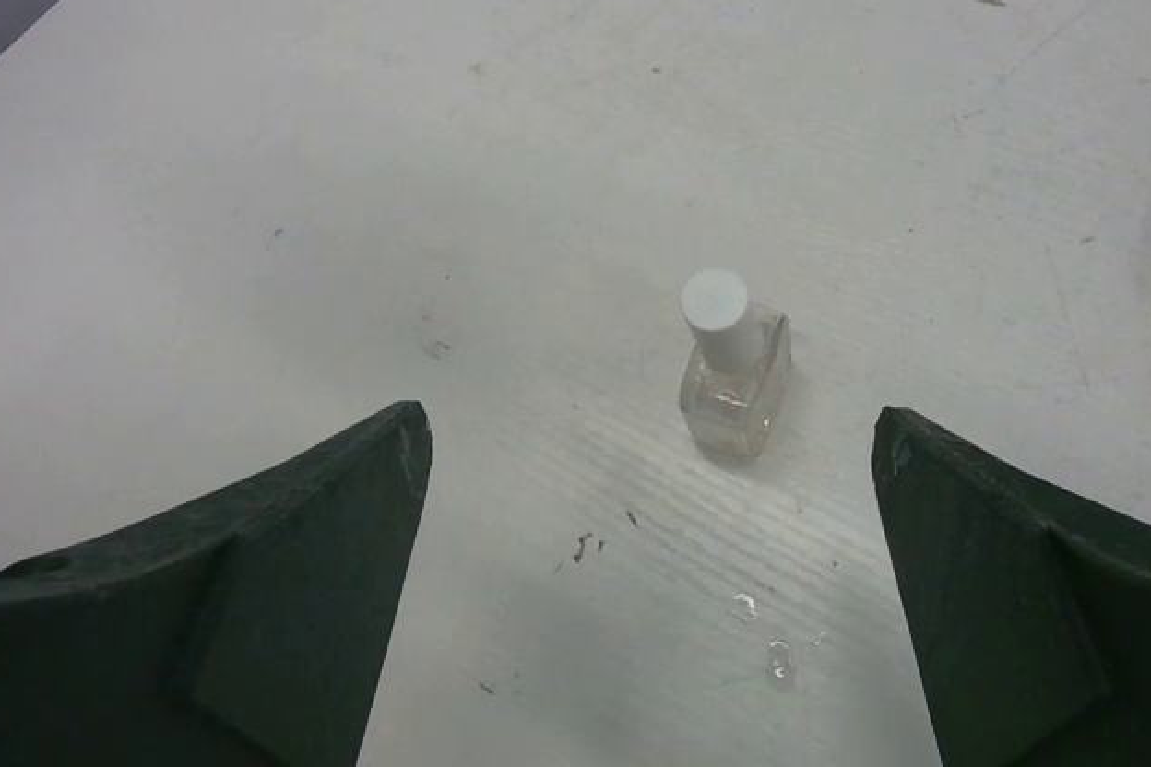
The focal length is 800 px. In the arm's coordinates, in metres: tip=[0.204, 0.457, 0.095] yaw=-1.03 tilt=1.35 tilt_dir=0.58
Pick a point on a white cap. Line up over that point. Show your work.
White cap: pixel (720, 316)
Going straight down, the gripper lands at: (706, 524)
Gap right in the image ≈ 0.012 m
Gap up in the image ≈ 0.029 m
Image right, in the arm's axes = (cos(yaw), sin(yaw)) = (cos(-1.03), sin(-1.03)) = (0.515, -0.857)
Image up, in the arm's axes = (-sin(yaw), cos(yaw)) = (0.857, 0.515)
Move = gap right · image right + gap up · image up = 0.012 · (0.515, -0.857) + 0.029 · (0.857, 0.515) = (0.031, 0.005) m
New position = tip + move = (0.204, 0.457) + (0.031, 0.005) = (0.235, 0.462) m
Distance to move = √(0.031² + 0.005²) = 0.031 m
Lined up before moving (within 0.02 m)? 0.031 ≥ 0.02, so no
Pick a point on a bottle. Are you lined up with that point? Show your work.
Bottle: pixel (740, 360)
Going straight down, the gripper lands at: (706, 524)
Gap right in the image ≈ 0.014 m
Gap up in the image ≈ 0.028 m
Image right, in the arm's axes = (cos(yaw), sin(yaw)) = (cos(-1.03), sin(-1.03)) = (0.515, -0.857)
Image up, in the arm's axes = (-sin(yaw), cos(yaw)) = (0.857, 0.515)
Move = gap right · image right + gap up · image up = 0.014 · (0.515, -0.857) + 0.028 · (0.857, 0.515) = (0.031, 0.002) m
New position = tip + move = (0.204, 0.457) + (0.031, 0.002) = (0.235, 0.459) m
Distance to move = √(0.031² + 0.002²) = 0.031 m
Lined up (within 0.02 m)? 0.031 ≥ 0.02, so no
